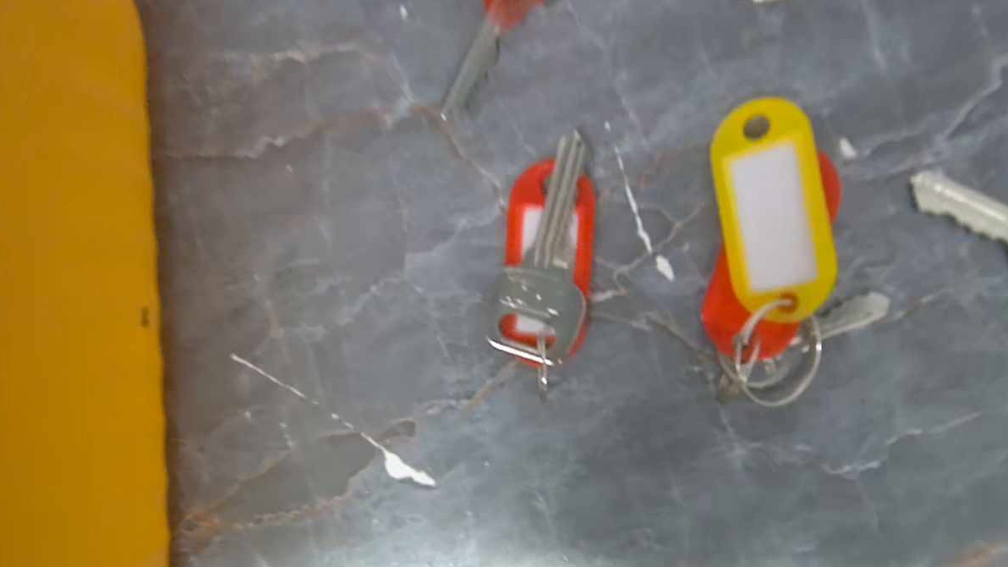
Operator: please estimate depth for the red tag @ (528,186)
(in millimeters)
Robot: 145
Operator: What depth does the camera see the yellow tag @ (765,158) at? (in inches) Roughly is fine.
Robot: 5
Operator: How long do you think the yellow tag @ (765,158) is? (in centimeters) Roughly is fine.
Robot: 5
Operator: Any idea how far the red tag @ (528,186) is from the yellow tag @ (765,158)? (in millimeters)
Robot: 56
